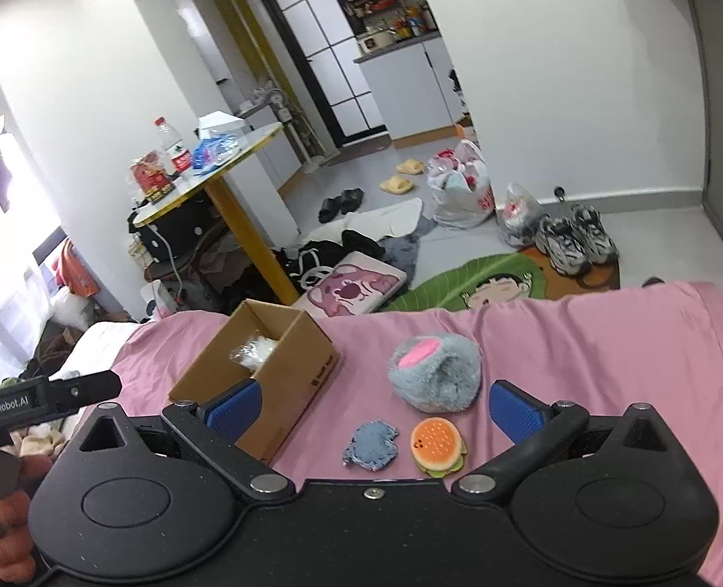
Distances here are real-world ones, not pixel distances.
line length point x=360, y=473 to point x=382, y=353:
16.5 cm
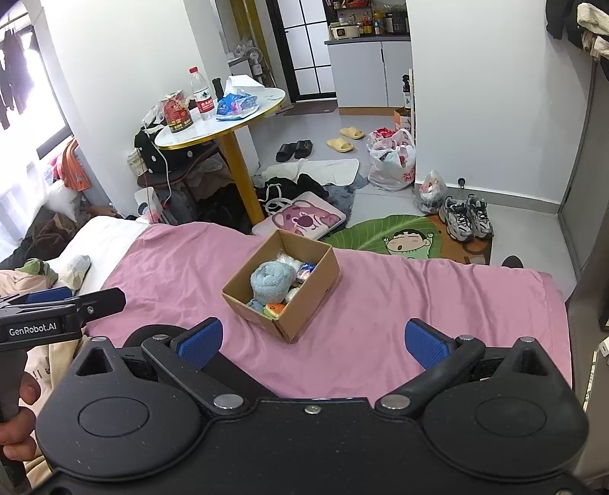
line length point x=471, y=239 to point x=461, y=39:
93.5 cm
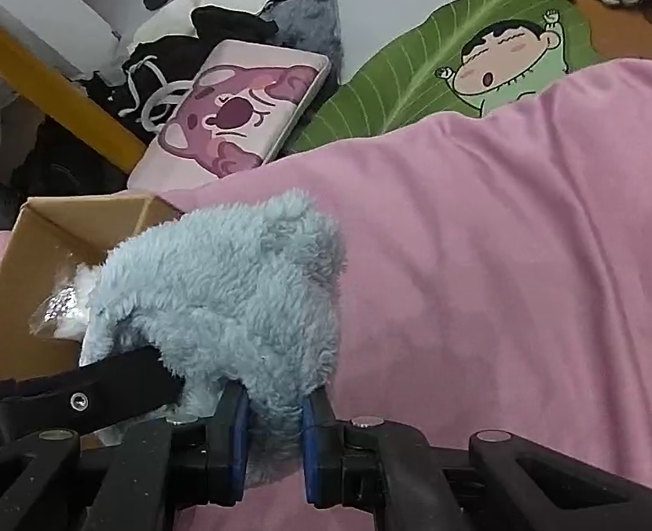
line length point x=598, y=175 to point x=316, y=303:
20.0 cm
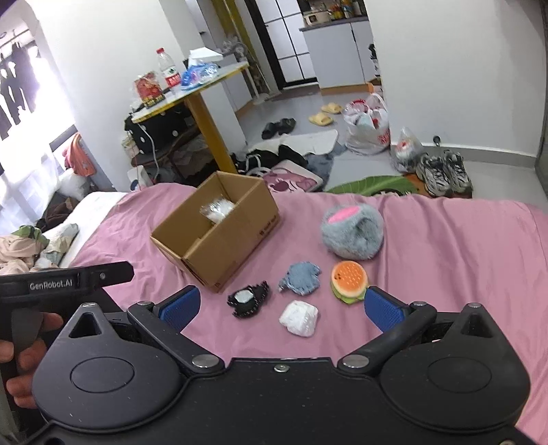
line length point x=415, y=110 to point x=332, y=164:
56.8 cm
